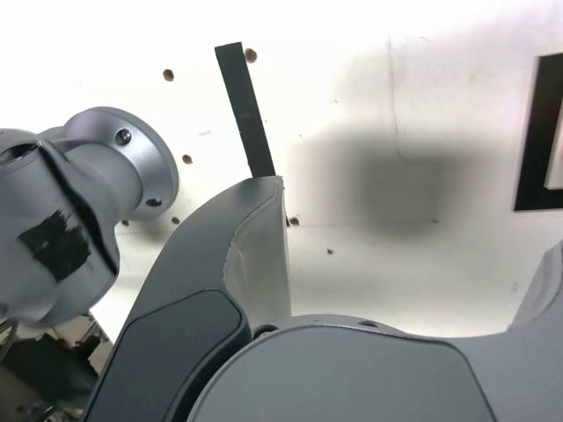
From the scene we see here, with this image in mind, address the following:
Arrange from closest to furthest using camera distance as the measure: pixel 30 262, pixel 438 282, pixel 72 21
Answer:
1. pixel 30 262
2. pixel 72 21
3. pixel 438 282

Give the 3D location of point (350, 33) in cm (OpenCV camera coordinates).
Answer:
(4.4, -10.9, 20.8)

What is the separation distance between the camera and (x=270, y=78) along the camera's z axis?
234 mm

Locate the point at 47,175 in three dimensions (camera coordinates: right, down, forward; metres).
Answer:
(-0.138, -0.022, 0.204)

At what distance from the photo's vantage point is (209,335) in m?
0.067

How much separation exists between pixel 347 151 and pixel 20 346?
1543mm

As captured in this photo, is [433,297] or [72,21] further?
[433,297]

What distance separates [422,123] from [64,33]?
0.263 m

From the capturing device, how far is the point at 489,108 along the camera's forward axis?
214 millimetres

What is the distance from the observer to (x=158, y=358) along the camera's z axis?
0.064 m

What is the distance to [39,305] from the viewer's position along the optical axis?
8.25 inches

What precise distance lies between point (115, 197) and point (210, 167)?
0.250 ft

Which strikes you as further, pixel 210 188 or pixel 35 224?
pixel 210 188

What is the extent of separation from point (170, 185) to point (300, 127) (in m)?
0.122

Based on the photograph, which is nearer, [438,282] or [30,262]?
[30,262]

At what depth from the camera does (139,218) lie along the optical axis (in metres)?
0.314

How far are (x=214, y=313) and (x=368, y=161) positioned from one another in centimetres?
20.5

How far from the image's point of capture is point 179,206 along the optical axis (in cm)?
31.5

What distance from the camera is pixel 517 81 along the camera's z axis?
20.3cm

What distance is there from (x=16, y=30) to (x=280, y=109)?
8.16 inches

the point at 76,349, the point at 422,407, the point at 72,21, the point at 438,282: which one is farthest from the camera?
the point at 76,349

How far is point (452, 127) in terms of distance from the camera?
8.85 inches

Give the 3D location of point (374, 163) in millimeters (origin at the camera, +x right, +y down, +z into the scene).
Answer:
(70, -35, 251)
